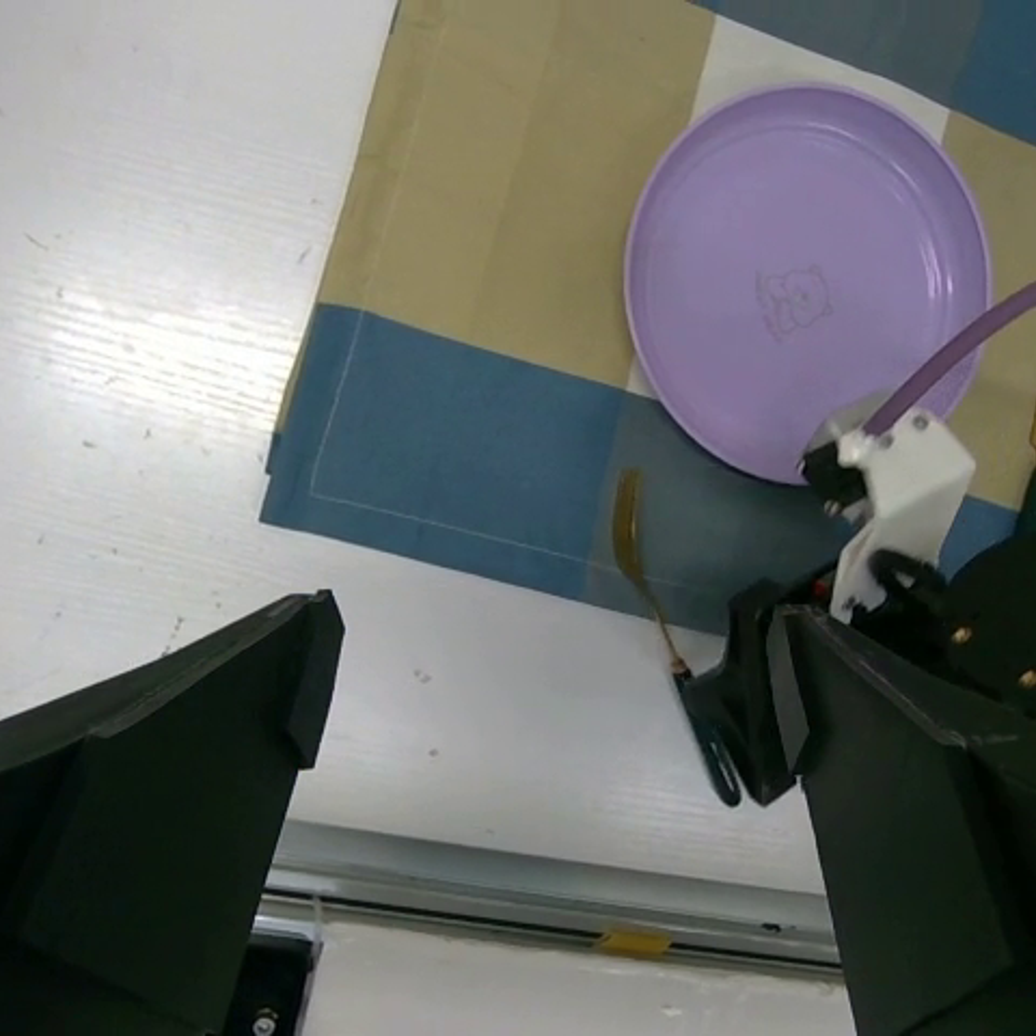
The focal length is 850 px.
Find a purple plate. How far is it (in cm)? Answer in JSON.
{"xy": [806, 249], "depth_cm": 44.4}
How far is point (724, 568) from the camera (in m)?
0.451
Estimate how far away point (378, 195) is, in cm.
40.4
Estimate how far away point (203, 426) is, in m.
0.399
